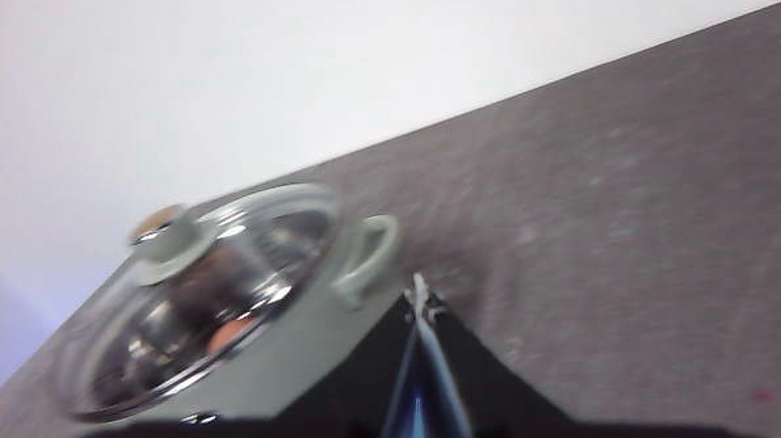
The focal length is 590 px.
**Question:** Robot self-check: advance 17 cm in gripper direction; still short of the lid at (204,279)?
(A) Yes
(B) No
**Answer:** (A)

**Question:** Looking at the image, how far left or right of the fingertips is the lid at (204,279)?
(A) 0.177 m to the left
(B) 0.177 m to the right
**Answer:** (A)

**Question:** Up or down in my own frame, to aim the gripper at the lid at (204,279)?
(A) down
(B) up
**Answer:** (A)

